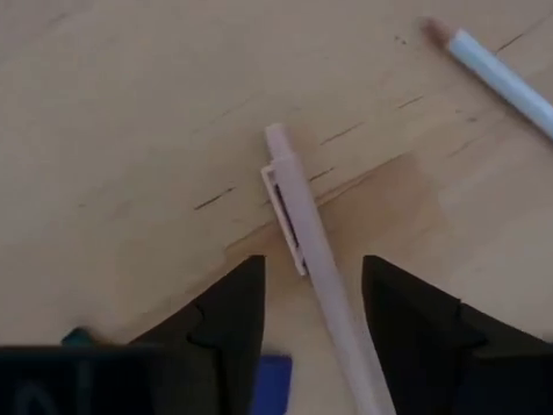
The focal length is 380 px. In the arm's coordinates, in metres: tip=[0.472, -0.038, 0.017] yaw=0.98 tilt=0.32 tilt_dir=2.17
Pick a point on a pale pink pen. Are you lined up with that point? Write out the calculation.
Pale pink pen: at (317, 266)
Where the gripper would land: (306, 260)
Gap right in the image ≈ 0.004 m
Gap up in the image ≈ -0.002 m
Image right, in the arm's axes = (cos(yaw), sin(yaw)) = (cos(0.98), sin(0.98)) = (0.557, 0.830)
Image up, in the arm's axes = (-sin(yaw), cos(yaw)) = (-0.830, 0.557)
Move = gap right * image right + gap up * image up = 0.004 * (0.557, 0.830) + (-0.002) * (-0.830, 0.557) = (0.004, 0.002) m
Goal = tip + move = (0.472, -0.038) + (0.004, 0.002) = (0.476, -0.036) m
Length of the move = sqrt(0.004^2 + 0.002^2) = 0.004 m
Lined up (within 0.02 m)? 0.004 < 0.02, so yes
